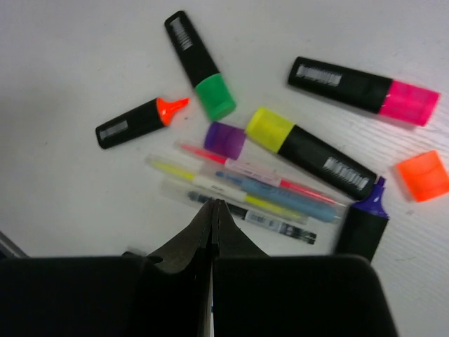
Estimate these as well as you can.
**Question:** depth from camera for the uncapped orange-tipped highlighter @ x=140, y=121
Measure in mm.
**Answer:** 249

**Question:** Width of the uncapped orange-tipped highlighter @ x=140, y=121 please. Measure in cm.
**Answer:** 2.6

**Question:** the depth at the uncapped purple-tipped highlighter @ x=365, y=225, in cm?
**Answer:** 19.9

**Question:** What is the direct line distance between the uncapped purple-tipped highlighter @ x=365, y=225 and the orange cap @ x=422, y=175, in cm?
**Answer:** 5.3

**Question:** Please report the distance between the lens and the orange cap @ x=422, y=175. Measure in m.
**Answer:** 0.194

